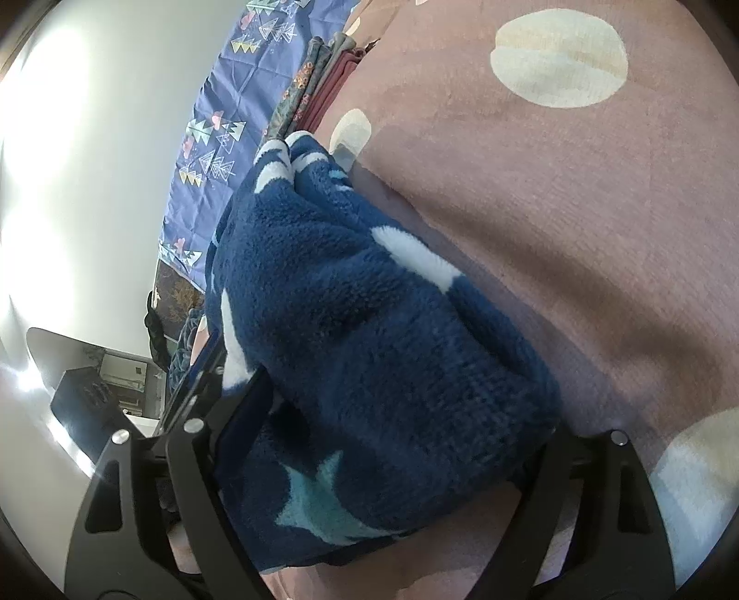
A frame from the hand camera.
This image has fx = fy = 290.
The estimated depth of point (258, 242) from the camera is 3.6 inches.
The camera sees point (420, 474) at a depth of 2.5 inches.
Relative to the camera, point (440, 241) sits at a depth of 5.4 inches.
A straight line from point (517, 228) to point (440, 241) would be 1.7 inches long.
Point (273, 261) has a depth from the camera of 3.5 inches.
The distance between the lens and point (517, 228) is 4.0 inches.
